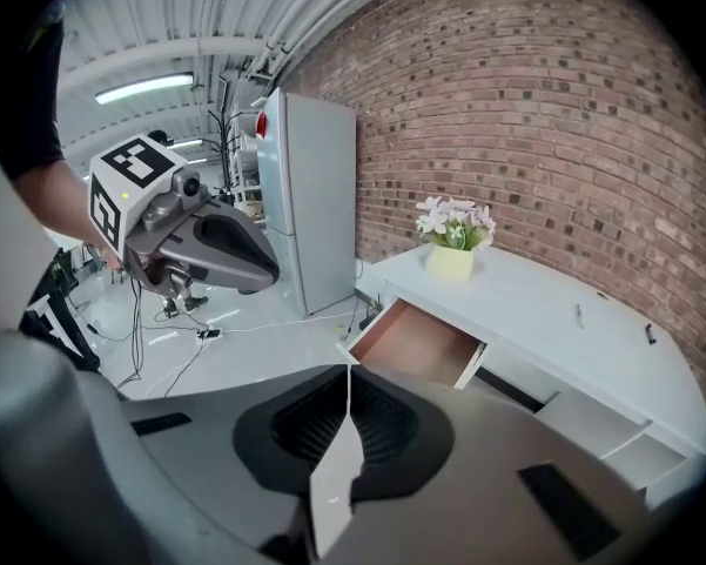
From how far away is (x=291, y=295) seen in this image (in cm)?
139.1

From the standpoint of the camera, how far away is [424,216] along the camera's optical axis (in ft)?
1.295

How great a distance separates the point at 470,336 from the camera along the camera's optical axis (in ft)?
1.658

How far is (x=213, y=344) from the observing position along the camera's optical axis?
1.096m

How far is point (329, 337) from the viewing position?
124.5 centimetres

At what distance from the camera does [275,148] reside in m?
0.815

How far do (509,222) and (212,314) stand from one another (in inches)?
87.69

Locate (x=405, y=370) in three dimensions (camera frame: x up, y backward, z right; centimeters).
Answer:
(-27.7, -51.6, 16.6)

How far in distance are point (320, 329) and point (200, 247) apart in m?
1.255

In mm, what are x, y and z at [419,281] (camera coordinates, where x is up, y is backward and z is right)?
(3, -433, 169)

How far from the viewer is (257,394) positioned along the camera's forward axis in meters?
0.061

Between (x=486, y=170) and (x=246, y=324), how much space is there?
1.854 meters

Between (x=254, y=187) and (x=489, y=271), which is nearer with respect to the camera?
(x=489, y=271)

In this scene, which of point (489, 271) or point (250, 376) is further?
point (250, 376)

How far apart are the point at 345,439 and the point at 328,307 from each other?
40.75 inches

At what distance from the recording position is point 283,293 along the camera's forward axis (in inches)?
62.08

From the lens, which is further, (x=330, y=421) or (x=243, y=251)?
(x=243, y=251)

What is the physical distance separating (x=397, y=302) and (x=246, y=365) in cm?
104.4

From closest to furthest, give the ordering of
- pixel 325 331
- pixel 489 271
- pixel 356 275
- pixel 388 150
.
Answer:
1. pixel 489 271
2. pixel 388 150
3. pixel 325 331
4. pixel 356 275

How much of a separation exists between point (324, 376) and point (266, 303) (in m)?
1.684

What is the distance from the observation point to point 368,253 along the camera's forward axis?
4.779 feet

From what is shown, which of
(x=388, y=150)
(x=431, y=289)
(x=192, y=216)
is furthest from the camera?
(x=388, y=150)

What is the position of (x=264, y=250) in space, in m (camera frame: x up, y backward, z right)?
(0.031, -0.164, -0.088)
